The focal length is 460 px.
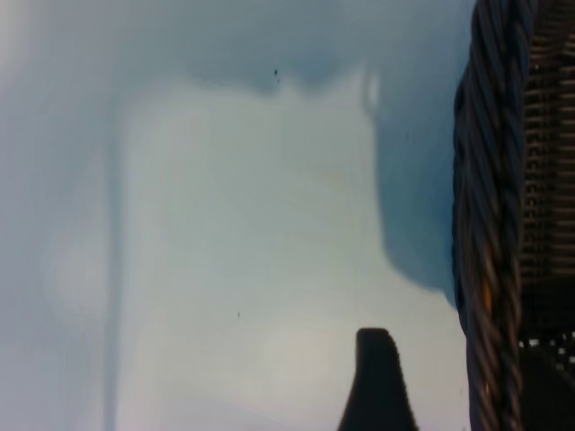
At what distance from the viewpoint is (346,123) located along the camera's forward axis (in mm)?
213

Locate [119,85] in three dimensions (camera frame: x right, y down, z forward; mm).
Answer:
(-75, -51, 202)

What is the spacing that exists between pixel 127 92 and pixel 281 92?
0.220 ft

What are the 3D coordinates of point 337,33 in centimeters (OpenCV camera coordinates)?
(1.9, -7.5, 20.8)

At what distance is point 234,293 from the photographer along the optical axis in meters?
0.219

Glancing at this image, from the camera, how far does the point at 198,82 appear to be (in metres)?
0.205

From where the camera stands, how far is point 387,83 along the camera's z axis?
212 mm

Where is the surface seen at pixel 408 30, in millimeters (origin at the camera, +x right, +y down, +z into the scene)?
(51, -78, 210)

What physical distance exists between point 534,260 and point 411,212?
65mm

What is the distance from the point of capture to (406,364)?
230 mm

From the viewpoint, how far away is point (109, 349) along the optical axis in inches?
8.56

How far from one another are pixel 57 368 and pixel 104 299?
0.129 ft

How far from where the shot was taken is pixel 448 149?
218 mm

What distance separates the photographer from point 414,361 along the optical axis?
0.231 meters

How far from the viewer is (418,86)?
21.4cm

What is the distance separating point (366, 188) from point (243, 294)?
0.076 meters

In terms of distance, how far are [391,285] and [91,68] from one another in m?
0.167

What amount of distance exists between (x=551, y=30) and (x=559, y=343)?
0.149 m
